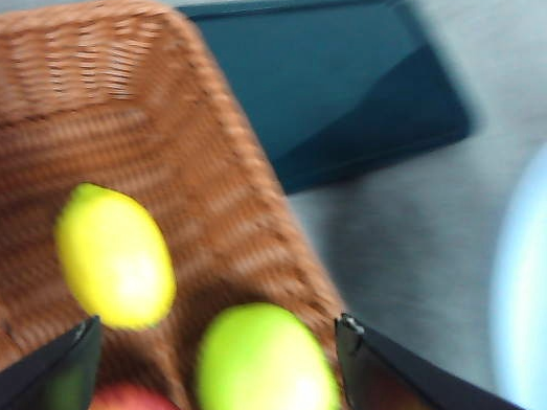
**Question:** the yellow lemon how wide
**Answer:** Around 5.5 cm.

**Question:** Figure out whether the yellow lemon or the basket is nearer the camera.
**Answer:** The yellow lemon.

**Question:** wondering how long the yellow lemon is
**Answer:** Around 8.1 cm.

